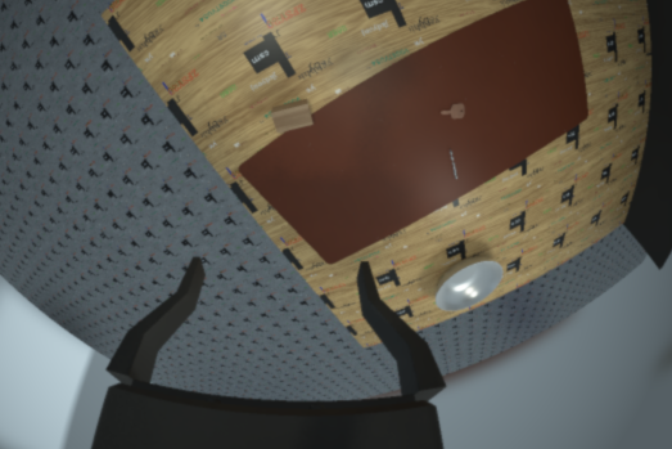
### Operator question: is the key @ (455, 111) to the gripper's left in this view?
no

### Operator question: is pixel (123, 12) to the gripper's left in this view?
yes

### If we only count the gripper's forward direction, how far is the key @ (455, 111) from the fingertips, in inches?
11.6 inches or so.

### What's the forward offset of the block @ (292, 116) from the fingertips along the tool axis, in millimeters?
Roughly 261 millimeters.

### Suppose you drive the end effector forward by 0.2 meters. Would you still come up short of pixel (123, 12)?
yes

